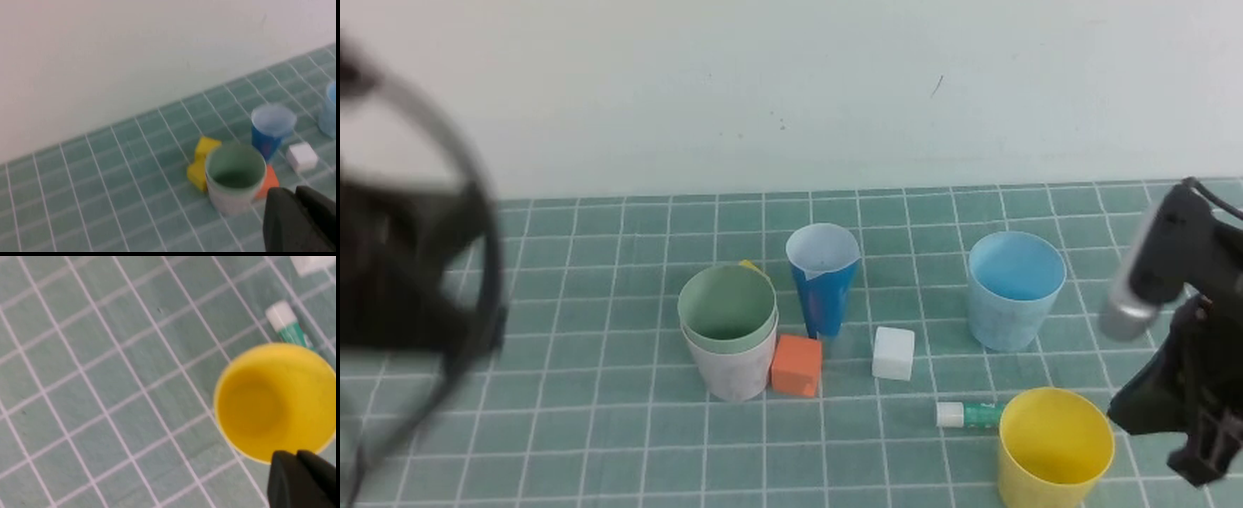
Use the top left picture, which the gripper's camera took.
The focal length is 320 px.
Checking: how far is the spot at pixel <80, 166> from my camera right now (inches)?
Depth: 22.7in.
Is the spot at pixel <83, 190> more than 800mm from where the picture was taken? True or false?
false
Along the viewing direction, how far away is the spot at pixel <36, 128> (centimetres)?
I'd say 56.7cm.
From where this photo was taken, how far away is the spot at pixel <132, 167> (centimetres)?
56.7cm.
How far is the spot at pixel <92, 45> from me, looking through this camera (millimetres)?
Estimated at 490mm.
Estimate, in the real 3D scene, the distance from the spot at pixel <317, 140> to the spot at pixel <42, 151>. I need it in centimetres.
Close to 50.5cm.
